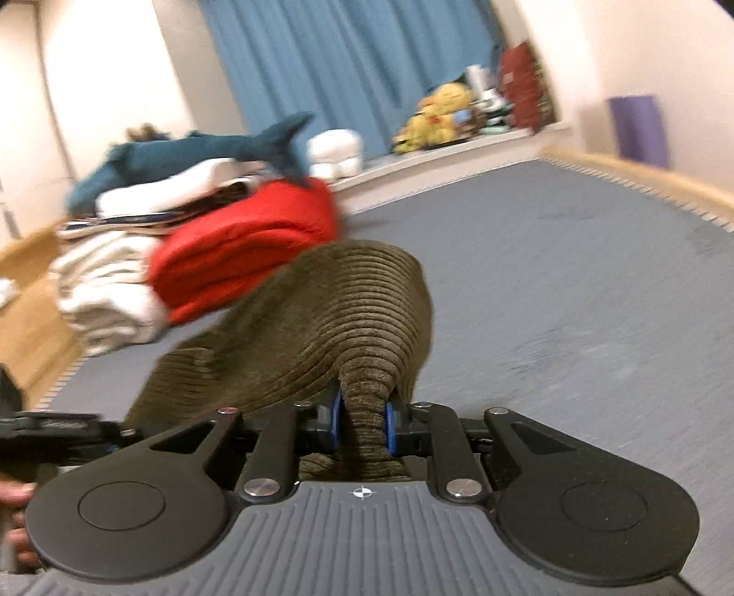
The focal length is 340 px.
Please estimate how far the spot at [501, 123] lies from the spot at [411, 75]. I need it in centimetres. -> 74.8 centimetres
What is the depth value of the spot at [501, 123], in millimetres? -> 1361 millimetres
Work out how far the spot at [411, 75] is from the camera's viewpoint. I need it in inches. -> 67.9 inches
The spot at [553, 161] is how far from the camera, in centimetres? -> 115.6 centimetres
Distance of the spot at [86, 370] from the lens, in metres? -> 1.096 metres
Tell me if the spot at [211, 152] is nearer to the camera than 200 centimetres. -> yes
